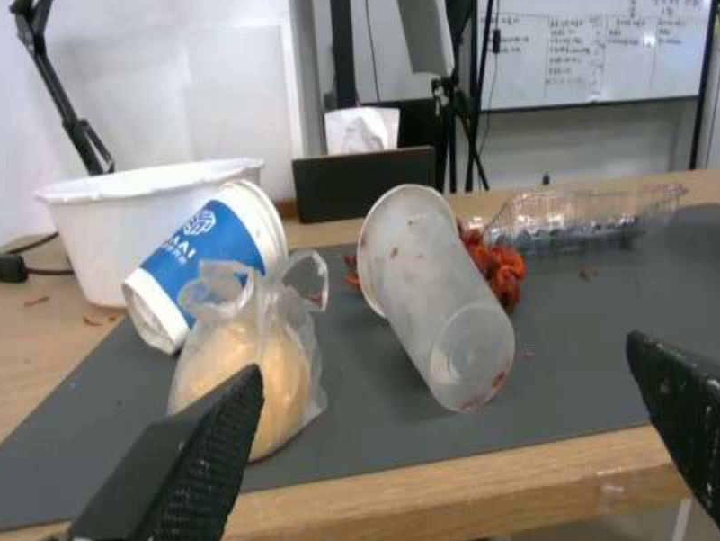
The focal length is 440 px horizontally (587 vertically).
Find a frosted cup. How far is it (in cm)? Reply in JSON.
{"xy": [422, 281], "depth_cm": 27.7}
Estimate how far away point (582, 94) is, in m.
2.537
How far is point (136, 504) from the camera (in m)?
0.072
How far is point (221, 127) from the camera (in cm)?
73.5
